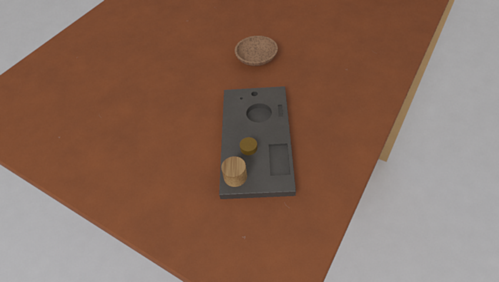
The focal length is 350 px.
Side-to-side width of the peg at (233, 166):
33 mm
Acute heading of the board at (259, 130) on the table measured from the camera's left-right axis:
89°
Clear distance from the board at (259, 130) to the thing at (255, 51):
53 mm
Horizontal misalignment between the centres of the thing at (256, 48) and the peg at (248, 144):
222 mm
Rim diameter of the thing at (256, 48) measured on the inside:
73 mm
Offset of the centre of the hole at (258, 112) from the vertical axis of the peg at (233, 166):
126 mm
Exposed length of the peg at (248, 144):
10 mm
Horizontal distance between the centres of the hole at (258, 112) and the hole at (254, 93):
44 mm
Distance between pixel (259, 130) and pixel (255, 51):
203 mm
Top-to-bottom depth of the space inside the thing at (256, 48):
18 mm
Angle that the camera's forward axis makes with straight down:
38°
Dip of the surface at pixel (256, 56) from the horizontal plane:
0°
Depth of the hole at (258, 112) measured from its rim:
11 mm
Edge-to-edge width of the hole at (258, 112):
42 mm
